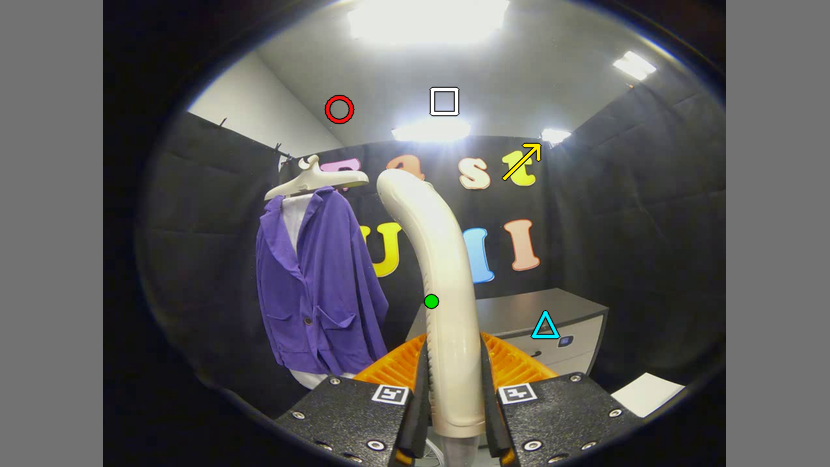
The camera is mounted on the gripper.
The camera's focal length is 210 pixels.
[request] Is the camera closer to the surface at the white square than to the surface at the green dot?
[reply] no
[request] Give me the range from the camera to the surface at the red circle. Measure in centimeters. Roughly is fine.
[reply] 251 cm
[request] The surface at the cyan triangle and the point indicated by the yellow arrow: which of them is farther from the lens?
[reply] the point indicated by the yellow arrow
